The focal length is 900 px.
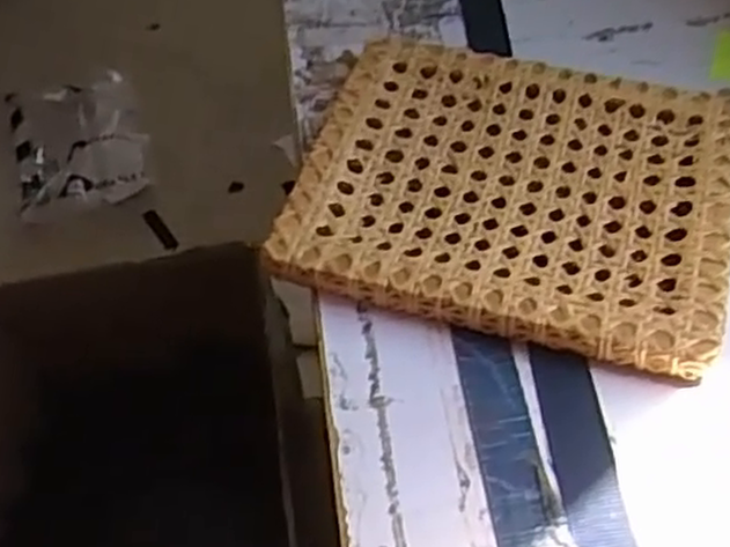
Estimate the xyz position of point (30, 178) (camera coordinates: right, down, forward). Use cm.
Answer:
(-62.6, -17.8, 169.2)

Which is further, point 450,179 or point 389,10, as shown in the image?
point 389,10

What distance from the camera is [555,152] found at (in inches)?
27.26

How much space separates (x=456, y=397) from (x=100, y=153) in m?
1.23

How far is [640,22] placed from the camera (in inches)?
31.63

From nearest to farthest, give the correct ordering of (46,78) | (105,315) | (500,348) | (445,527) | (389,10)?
1. (445,527)
2. (500,348)
3. (389,10)
4. (105,315)
5. (46,78)

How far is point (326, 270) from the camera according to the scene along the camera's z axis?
627mm

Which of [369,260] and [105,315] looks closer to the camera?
[369,260]

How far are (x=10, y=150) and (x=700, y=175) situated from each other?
143.6 cm

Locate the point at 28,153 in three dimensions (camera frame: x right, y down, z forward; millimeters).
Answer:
(-641, -229, 1720)

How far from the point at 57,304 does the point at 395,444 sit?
0.68m

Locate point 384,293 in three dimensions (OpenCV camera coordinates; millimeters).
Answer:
(14, 14, 621)

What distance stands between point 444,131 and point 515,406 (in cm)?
24.2

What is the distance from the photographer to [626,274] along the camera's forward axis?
2.024 feet

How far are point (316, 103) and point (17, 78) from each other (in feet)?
4.10

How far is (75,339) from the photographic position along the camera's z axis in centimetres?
114.0

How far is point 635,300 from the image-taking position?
599 mm

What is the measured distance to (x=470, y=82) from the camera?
735 mm

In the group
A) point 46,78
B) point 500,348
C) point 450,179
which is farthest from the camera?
point 46,78

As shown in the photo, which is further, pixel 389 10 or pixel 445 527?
pixel 389 10

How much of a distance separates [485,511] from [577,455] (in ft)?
0.23

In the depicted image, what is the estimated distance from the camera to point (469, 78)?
0.74 m

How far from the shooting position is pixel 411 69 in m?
0.75
